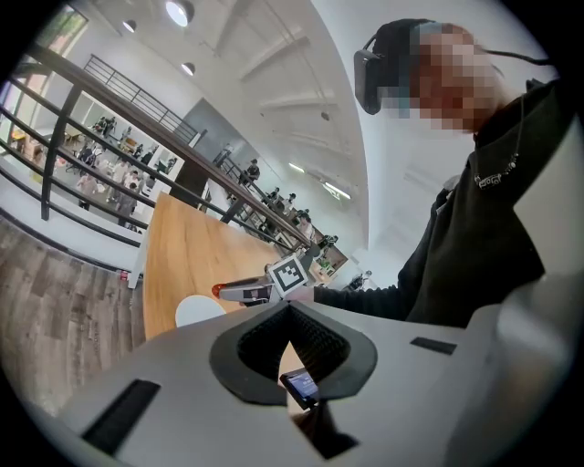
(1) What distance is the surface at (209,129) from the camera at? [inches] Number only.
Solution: 134.3
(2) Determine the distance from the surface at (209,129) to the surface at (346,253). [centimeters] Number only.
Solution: 574.0
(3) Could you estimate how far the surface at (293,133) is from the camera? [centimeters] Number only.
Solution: 348.2
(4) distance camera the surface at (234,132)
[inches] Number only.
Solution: 151.9
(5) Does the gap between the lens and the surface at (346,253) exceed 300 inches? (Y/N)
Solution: N.
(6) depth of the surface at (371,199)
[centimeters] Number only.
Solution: 162.1
